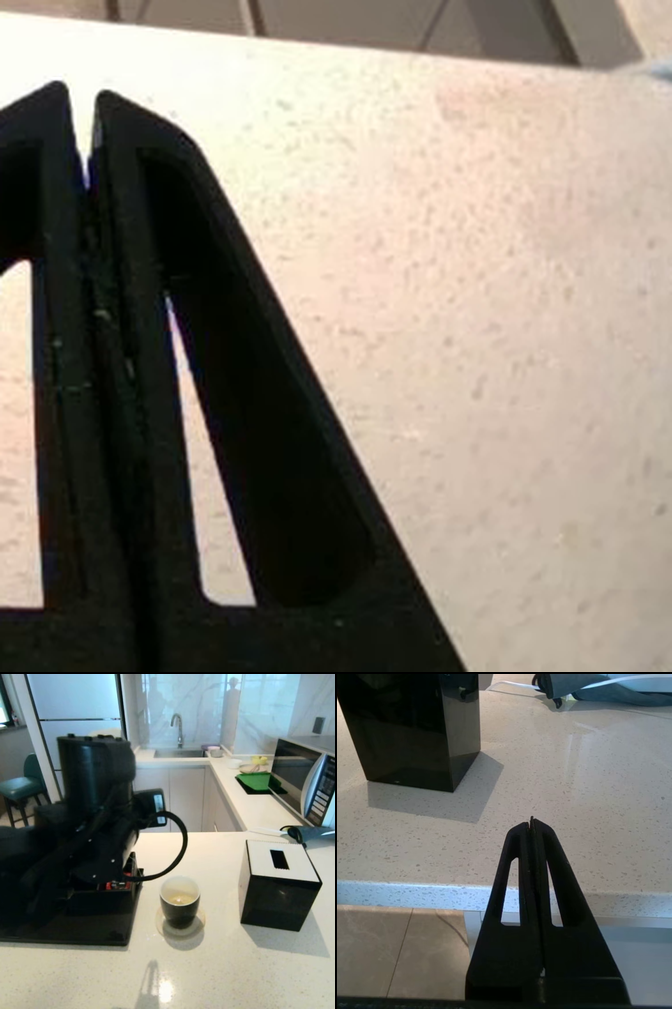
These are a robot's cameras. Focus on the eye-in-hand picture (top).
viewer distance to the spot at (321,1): 104.5cm
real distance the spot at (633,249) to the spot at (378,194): 9.9cm
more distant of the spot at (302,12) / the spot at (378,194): The spot at (302,12)
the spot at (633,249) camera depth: 61.3cm
